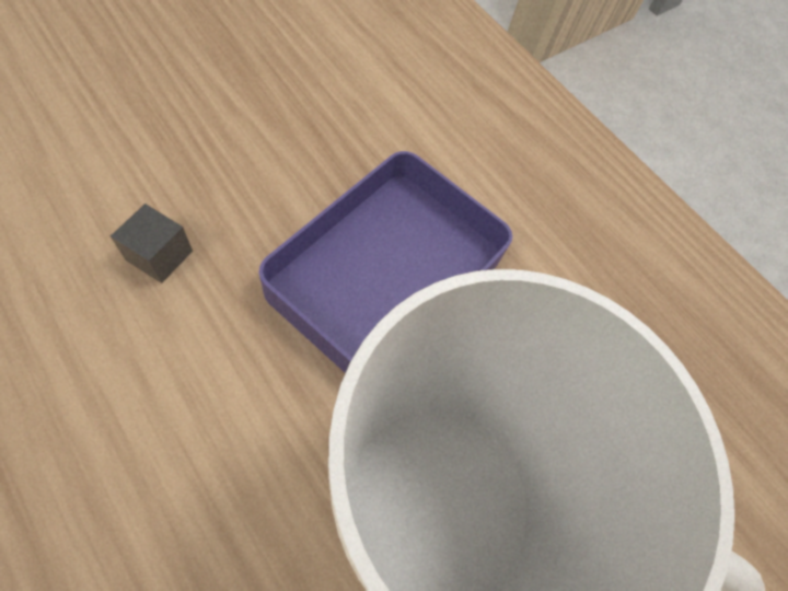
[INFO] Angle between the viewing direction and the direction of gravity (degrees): 27
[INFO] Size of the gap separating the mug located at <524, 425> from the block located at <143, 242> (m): 0.121
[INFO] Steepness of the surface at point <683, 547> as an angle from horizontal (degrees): 89
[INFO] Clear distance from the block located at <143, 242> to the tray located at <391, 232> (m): 0.041
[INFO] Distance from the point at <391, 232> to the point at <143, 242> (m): 0.121
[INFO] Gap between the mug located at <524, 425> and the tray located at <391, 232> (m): 0.013
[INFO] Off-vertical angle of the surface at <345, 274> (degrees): 90
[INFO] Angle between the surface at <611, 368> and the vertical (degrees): 2
